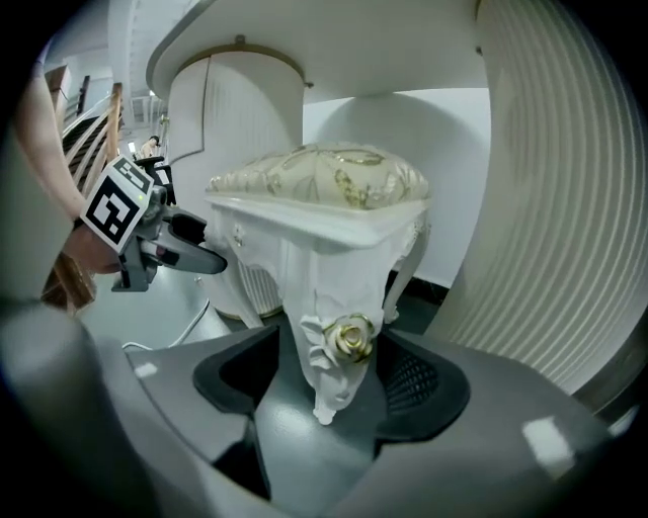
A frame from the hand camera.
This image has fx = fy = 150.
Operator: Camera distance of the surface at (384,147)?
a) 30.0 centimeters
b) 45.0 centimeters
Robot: b
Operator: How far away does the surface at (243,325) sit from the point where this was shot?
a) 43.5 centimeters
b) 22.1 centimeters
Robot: a
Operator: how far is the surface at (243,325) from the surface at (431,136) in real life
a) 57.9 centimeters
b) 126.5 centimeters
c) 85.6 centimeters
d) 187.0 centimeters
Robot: c
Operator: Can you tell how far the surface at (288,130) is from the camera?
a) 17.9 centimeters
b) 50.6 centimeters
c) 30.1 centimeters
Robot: c
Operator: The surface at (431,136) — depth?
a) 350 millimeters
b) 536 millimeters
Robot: a
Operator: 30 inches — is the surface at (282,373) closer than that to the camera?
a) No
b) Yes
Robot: b
